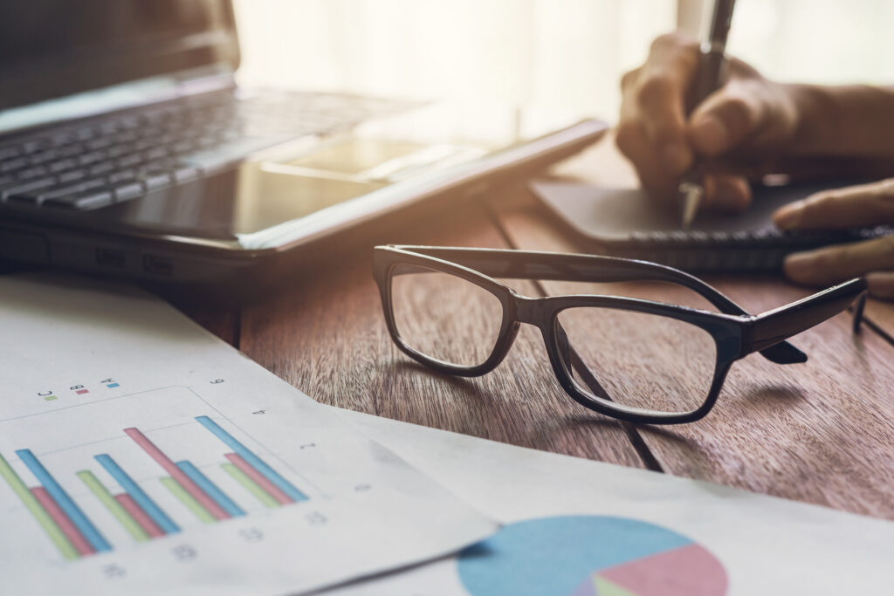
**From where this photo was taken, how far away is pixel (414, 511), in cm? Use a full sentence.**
In this image, the depth of pixel (414, 511) is roughly 30.8 centimetres.

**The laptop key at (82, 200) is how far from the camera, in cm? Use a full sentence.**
The range from the camera to the laptop key at (82, 200) is 43.2 centimetres.

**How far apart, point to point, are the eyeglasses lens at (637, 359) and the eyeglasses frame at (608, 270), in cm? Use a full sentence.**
The eyeglasses lens at (637, 359) and the eyeglasses frame at (608, 270) sit about 3.1 centimetres from each other.

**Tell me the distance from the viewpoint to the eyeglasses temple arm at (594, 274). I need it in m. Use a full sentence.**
The camera sees the eyeglasses temple arm at (594, 274) at a depth of 0.390 metres.

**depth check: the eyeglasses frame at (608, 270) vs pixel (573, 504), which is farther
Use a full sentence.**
Comparing the eyeglasses frame at (608, 270) with pixel (573, 504), the object at greater depth is the eyeglasses frame at (608, 270).

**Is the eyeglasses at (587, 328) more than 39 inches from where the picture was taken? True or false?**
false

